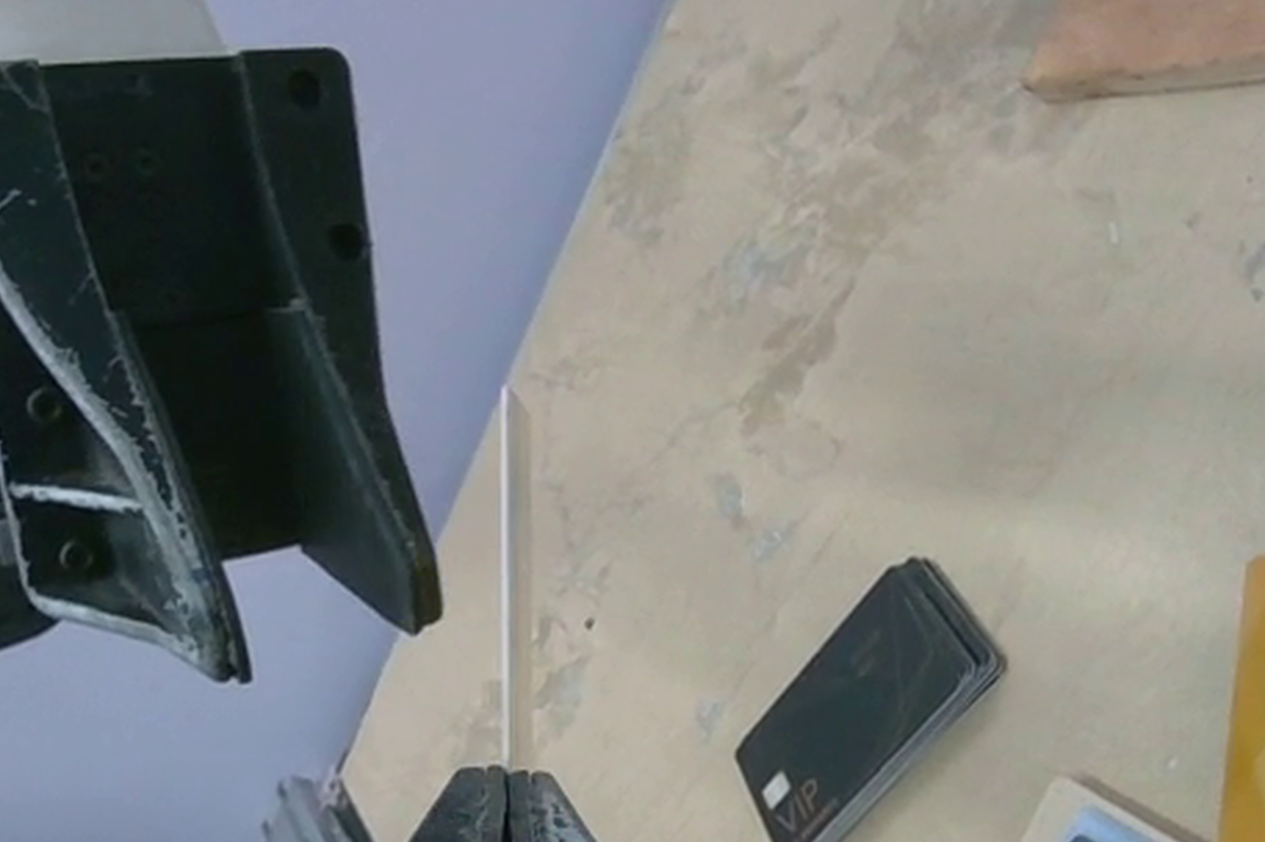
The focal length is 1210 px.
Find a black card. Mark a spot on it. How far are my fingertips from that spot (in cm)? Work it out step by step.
Where the fingertips would meet: pixel (510, 806), depth ≈ 14.8 cm
Black card: pixel (889, 671), depth ≈ 36.8 cm
Forward = object depth - fingertip depth = 36.8 - 14.8 = 22.0 cm
Right of the fingertips ≈ 11.3 cm
Down from the fingertips ≈ -0.2 cm
Total distance = sqrt(forward^2 + right^2 + down^2) = sqrt(22.0^2 + 11.3^2 + (-0.2)^2) = 24.7 cm
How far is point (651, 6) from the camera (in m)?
0.795
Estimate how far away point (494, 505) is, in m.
0.712
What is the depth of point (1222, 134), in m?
0.339
